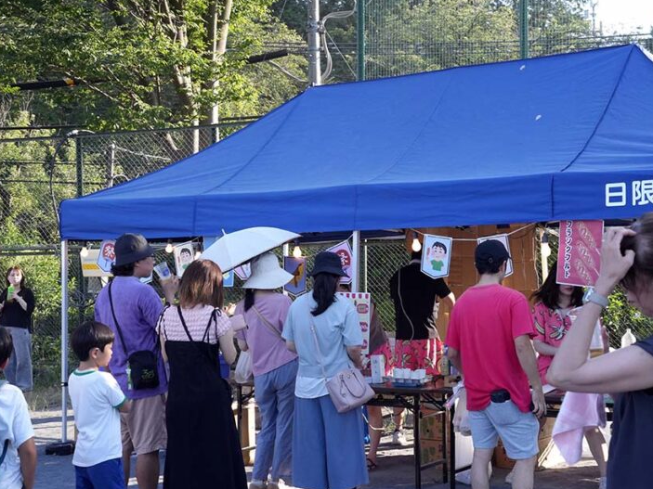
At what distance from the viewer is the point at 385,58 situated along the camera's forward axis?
11637mm

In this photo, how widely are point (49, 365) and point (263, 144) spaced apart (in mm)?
7611

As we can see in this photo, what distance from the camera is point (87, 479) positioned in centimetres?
510

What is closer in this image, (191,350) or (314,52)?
(191,350)

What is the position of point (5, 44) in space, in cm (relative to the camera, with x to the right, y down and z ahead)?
(-505, -316, 1588)

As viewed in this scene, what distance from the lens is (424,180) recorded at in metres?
6.97

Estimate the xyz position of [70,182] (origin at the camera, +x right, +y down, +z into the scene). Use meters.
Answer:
(-3.62, -0.88, 14.23)

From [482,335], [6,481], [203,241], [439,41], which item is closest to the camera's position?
[6,481]

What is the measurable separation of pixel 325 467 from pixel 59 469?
2879 mm

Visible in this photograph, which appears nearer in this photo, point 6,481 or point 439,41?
point 6,481

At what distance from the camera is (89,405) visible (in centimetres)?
499

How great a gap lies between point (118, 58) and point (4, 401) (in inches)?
474

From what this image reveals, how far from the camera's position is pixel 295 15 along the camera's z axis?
33.8 m

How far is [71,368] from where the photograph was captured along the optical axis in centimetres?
1413

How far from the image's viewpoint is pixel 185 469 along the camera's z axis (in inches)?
225

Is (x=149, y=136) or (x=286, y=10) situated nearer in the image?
(x=149, y=136)

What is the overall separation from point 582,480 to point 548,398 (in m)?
0.95

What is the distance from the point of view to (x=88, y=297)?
13.4 metres

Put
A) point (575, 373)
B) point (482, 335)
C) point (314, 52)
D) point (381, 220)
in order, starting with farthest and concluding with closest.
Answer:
point (314, 52) → point (381, 220) → point (482, 335) → point (575, 373)

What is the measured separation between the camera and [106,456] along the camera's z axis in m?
4.98

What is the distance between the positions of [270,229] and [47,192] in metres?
11.9

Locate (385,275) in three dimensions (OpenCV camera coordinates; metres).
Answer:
(0.77, 0.40, 12.83)

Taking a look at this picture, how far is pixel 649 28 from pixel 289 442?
19.7 feet
